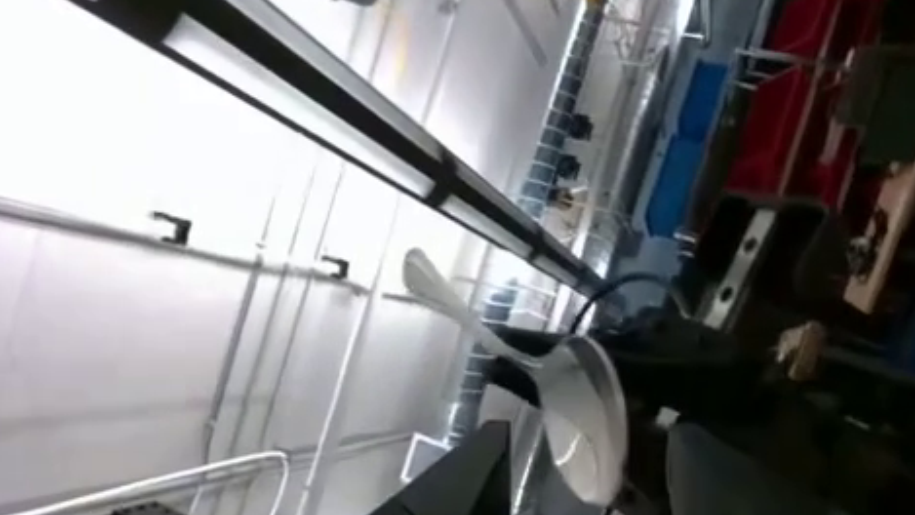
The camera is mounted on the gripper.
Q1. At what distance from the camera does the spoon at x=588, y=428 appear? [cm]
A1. 19.7

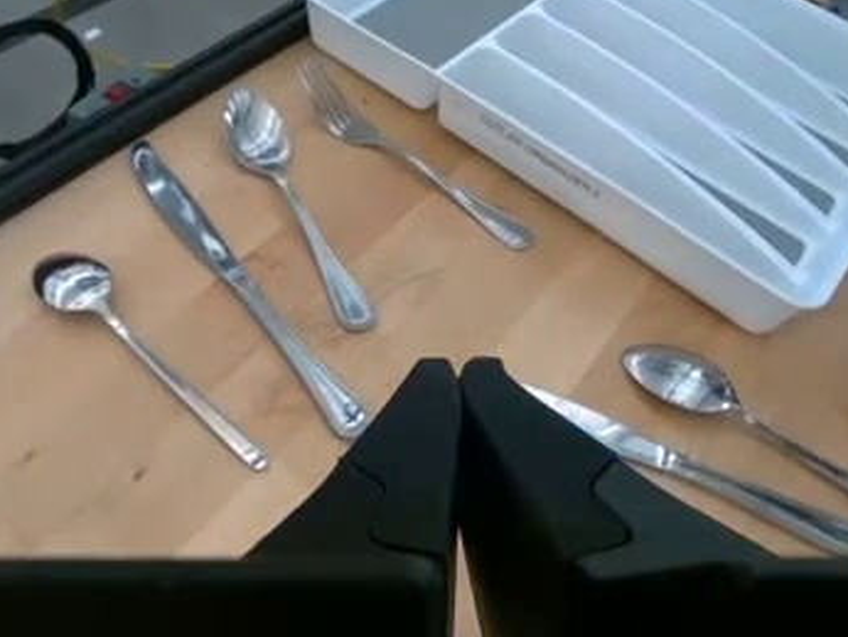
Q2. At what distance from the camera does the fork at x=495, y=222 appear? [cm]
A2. 49.2

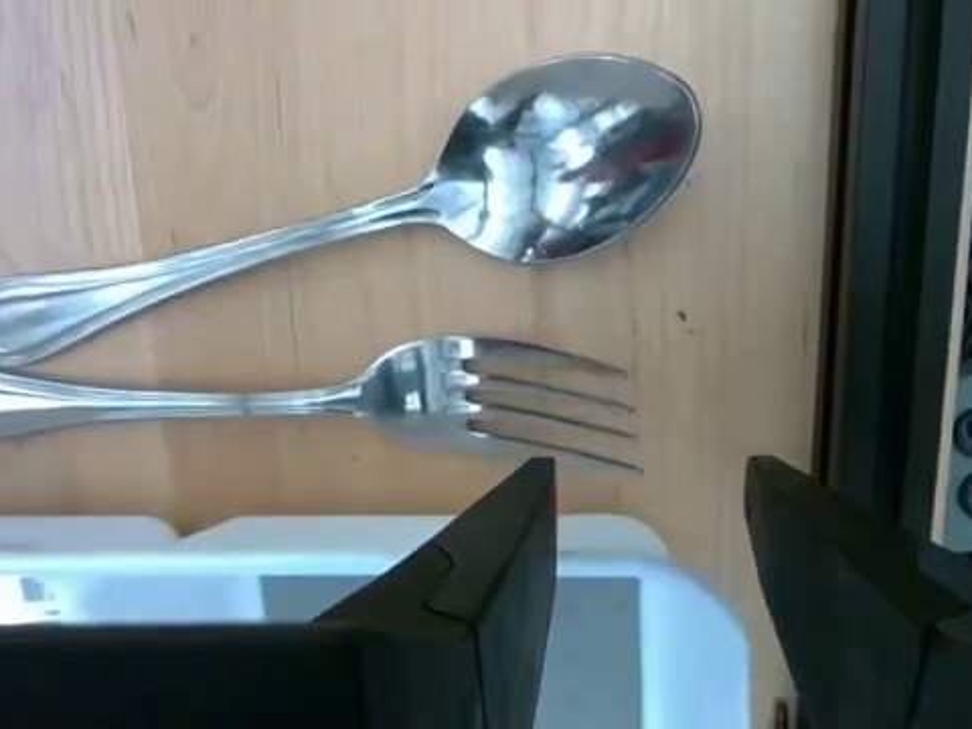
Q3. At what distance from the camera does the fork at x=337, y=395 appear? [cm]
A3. 15.1

